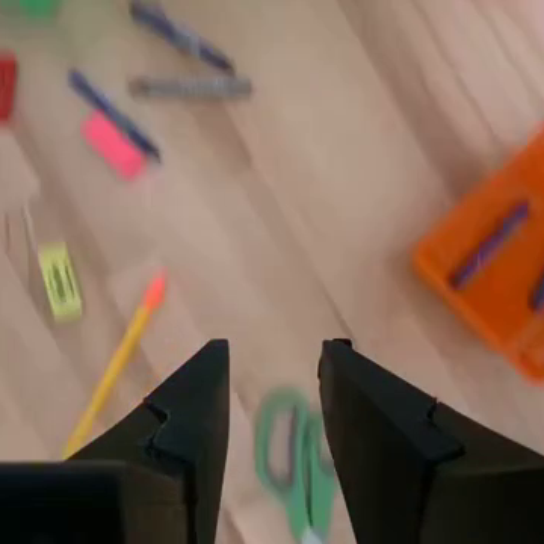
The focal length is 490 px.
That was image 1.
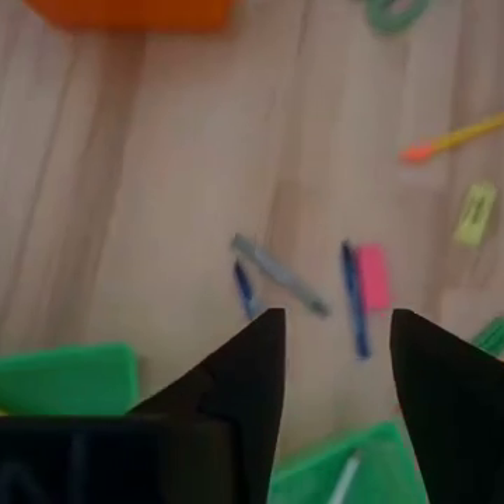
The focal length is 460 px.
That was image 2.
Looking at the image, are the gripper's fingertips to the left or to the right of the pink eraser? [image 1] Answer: Right
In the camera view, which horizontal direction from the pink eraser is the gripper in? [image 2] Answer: Left
